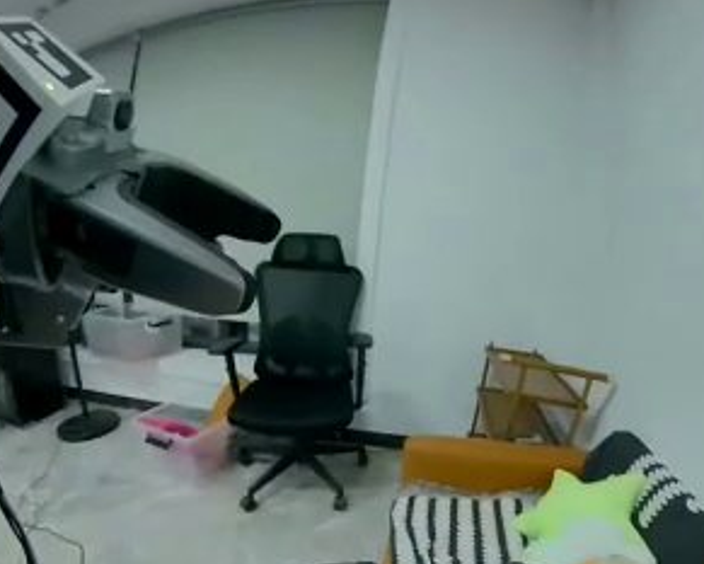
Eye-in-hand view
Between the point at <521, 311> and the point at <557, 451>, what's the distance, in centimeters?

About 83.8 centimeters.

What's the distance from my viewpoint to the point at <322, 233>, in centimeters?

About 215.7 centimeters.

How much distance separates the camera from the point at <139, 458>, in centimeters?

The depth is 188.6 centimeters.

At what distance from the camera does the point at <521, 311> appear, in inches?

The camera is 67.7 inches from the point at <521, 311>.

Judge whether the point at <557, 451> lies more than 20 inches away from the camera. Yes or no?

yes

